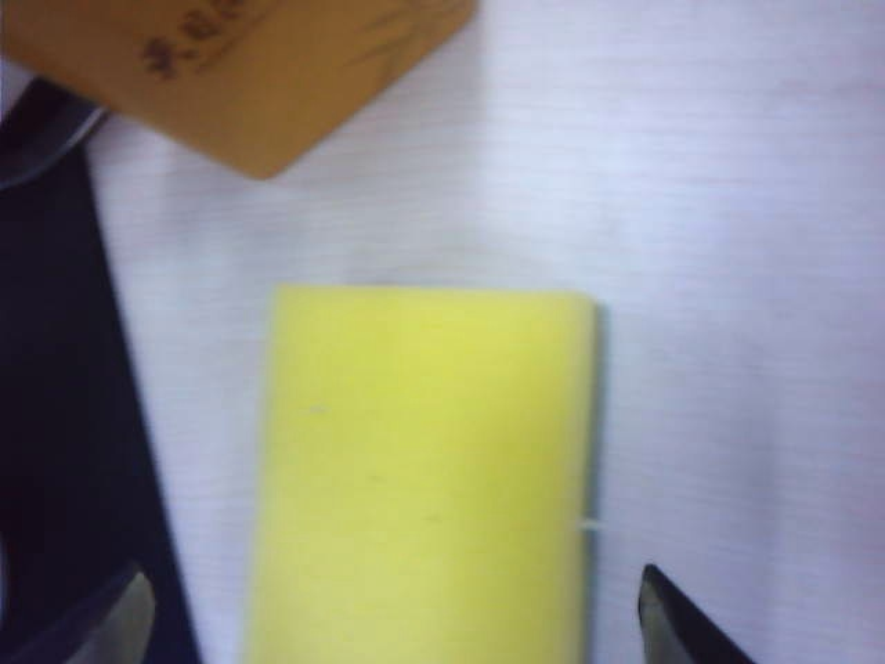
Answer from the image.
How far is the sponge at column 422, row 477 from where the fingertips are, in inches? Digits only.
1.0
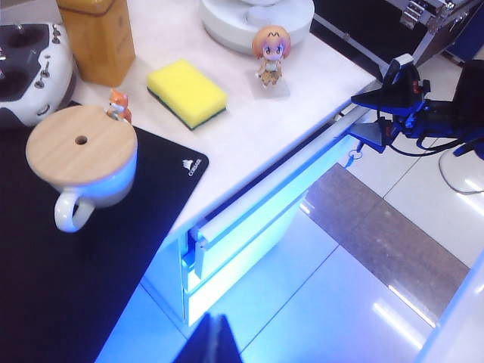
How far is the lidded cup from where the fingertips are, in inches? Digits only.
11.8
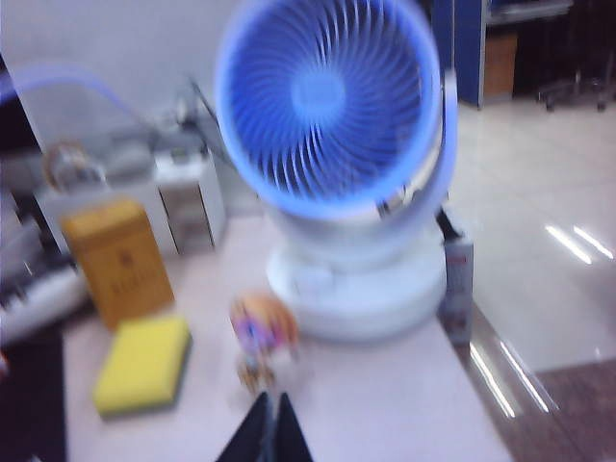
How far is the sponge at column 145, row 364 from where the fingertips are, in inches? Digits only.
14.4
